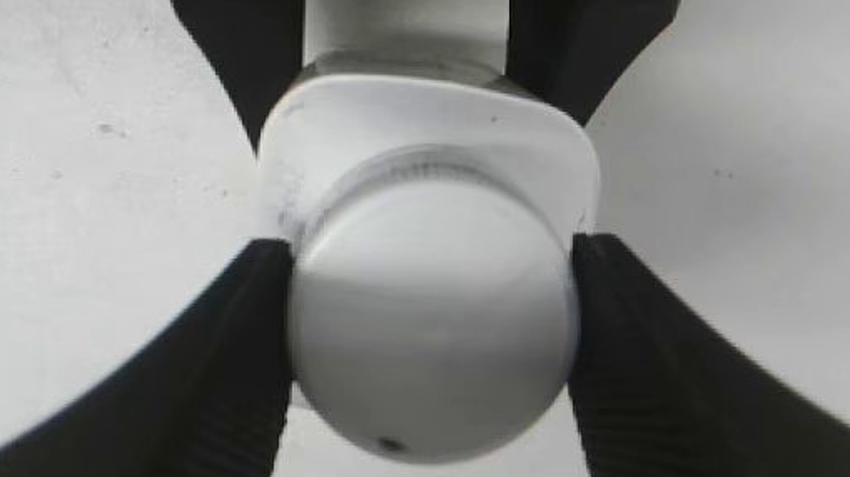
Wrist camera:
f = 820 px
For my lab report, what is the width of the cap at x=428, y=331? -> 37 millimeters.
